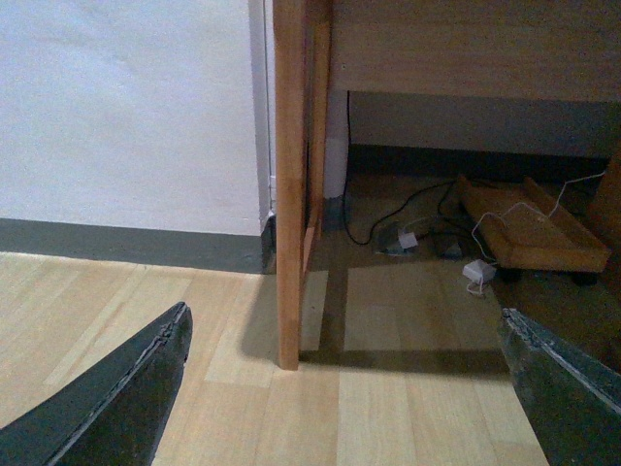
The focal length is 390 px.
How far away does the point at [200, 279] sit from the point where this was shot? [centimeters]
Somewhere near 92.3 cm.
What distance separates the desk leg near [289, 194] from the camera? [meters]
0.523 m from the camera.
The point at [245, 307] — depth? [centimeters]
Maybe 84.7 cm.
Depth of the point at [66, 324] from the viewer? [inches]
About 31.1 in from the camera.
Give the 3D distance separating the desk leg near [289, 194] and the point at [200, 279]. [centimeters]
I'd say 48.9 cm.
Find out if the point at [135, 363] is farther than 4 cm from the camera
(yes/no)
Yes.
